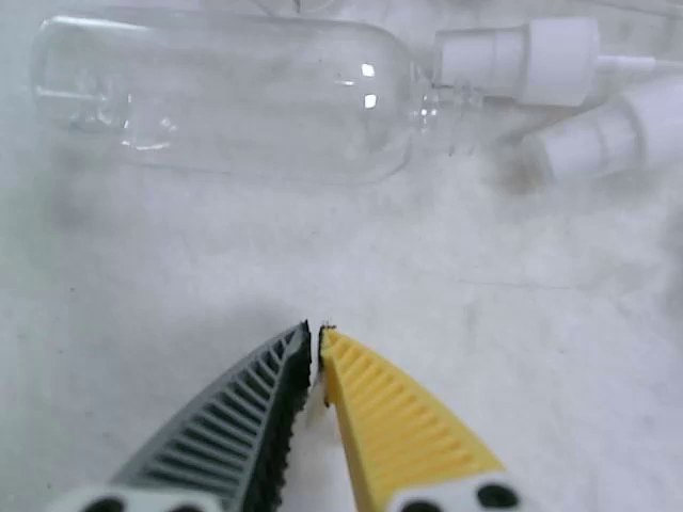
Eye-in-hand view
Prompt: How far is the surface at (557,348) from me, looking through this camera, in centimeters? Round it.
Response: 14 cm

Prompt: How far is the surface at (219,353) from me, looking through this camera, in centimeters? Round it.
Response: 15 cm

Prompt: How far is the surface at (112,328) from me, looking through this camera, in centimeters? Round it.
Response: 16 cm

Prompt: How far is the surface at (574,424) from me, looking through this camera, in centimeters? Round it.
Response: 14 cm

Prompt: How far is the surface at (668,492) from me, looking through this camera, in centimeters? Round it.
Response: 13 cm

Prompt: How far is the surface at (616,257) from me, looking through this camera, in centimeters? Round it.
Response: 15 cm

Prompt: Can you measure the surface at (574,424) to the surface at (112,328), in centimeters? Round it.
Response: 14 cm

